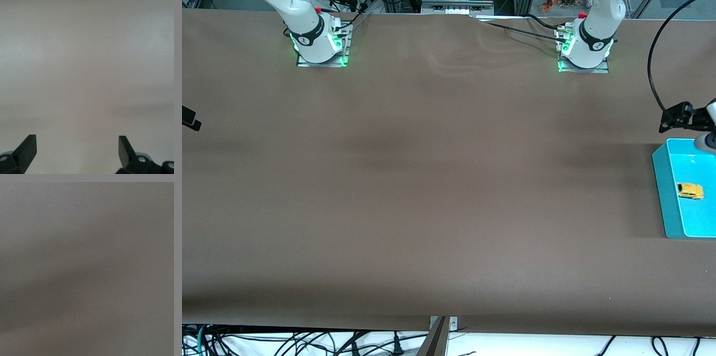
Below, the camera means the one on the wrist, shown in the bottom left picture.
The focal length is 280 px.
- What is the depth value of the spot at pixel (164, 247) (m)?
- 0.590 m
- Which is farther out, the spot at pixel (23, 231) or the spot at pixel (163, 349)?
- The spot at pixel (163, 349)
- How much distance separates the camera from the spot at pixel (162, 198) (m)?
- 0.561 m
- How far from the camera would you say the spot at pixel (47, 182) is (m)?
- 0.511 m
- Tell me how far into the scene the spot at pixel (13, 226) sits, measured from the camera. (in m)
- 0.521 m
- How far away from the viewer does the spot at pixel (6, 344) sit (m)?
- 0.586 m
